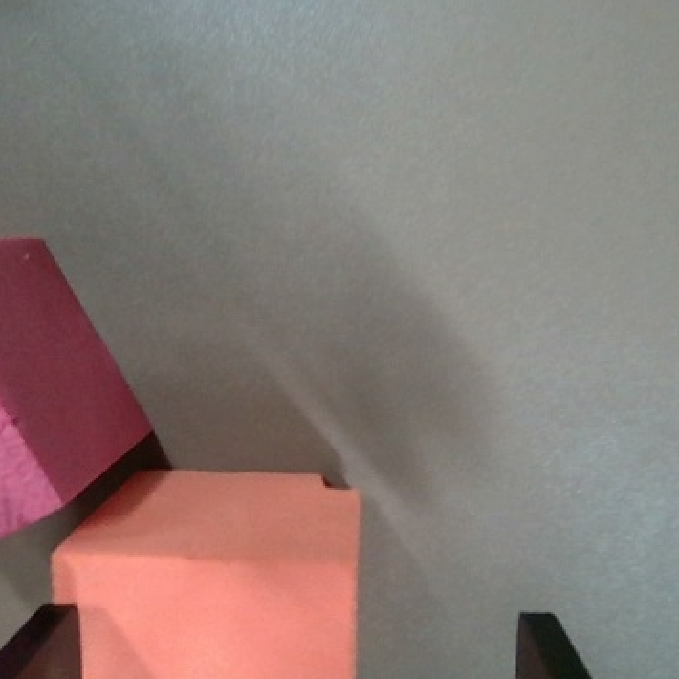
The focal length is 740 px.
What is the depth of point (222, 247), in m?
0.20
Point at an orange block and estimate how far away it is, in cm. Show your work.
Pixel: (211, 582)
Opposite edges: (83, 641), (354, 648)
Apparent span = sqrt((354 - 83)^2 + (648 - 641)^2) = 271 px
Actual span: about 5.6 cm
Depth = focal length * actual span / apparent span = 740 * 5.6 / 271 = 15.3 cm
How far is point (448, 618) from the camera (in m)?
0.21
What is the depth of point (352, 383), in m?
0.20
